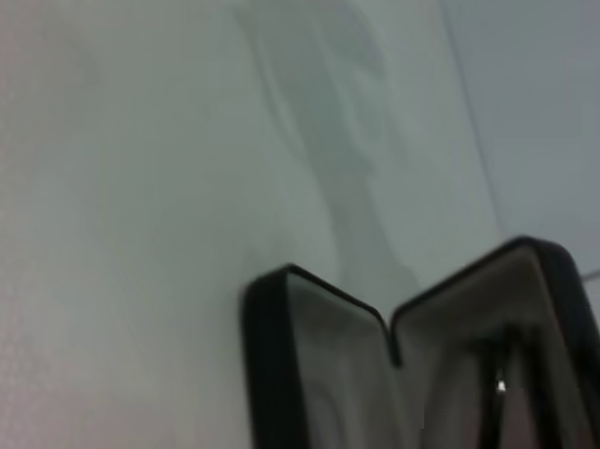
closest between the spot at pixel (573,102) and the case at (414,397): The case at (414,397).
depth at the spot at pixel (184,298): 18.0 centimetres.
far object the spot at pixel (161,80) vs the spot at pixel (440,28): The spot at pixel (440,28).
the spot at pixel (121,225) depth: 16.8 centimetres.
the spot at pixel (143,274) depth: 16.9 centimetres.
